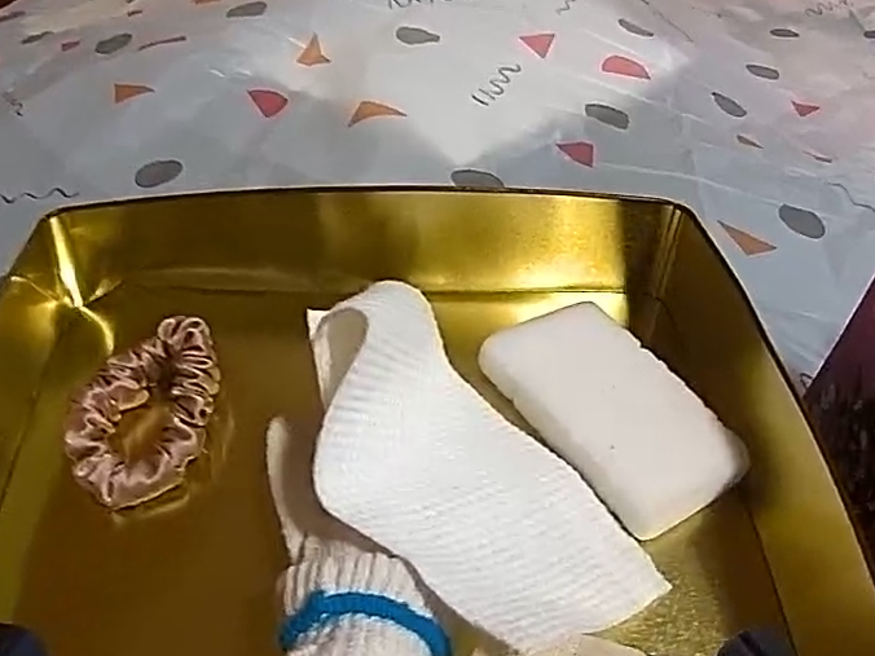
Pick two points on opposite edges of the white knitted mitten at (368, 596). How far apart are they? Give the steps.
Physical span: about 3.8 cm
Endpoints: (279, 600), (424, 594)
Span in pixels = sqrt((424 - 279)^2 + (600 - 594)^2) = 145 px
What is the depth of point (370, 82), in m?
0.469
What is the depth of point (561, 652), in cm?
19.1
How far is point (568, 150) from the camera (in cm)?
45.6
